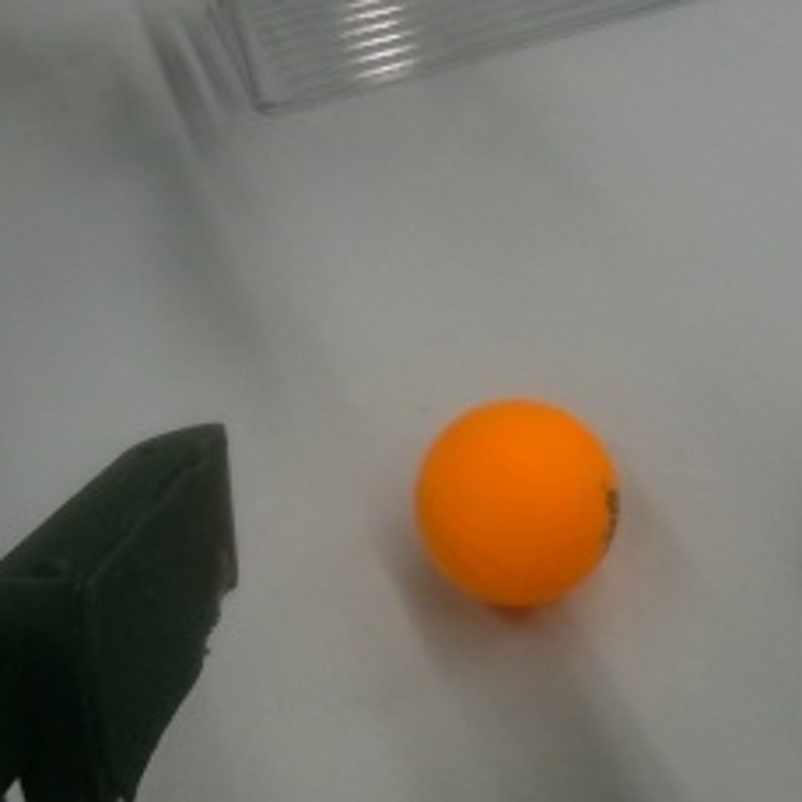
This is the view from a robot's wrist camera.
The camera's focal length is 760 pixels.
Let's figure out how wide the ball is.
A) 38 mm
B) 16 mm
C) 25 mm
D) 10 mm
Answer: A
